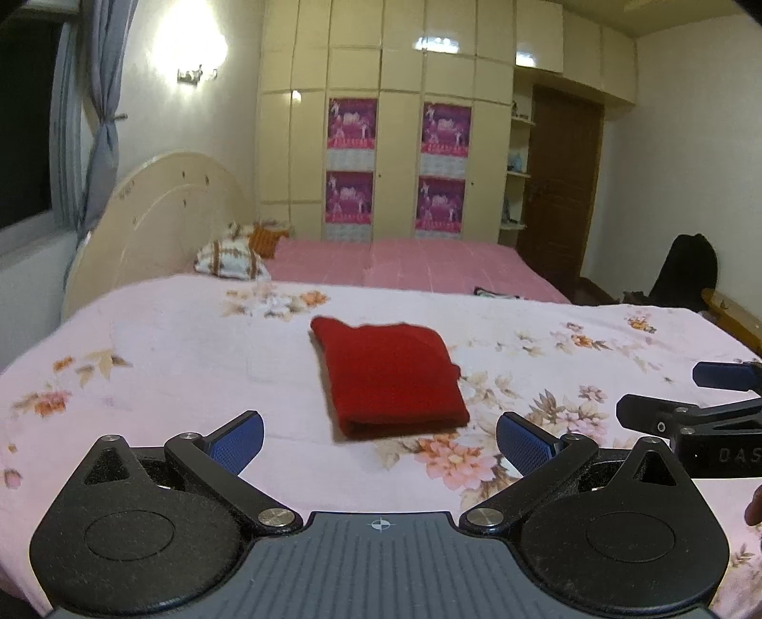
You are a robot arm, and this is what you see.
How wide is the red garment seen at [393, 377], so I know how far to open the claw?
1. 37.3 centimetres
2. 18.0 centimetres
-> 2.
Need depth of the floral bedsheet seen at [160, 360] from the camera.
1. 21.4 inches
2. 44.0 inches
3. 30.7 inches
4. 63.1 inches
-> 1.
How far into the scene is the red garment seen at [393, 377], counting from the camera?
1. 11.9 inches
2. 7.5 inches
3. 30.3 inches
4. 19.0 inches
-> 4.
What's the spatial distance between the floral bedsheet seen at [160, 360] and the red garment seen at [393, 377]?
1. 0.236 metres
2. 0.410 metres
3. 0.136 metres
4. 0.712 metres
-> 2.
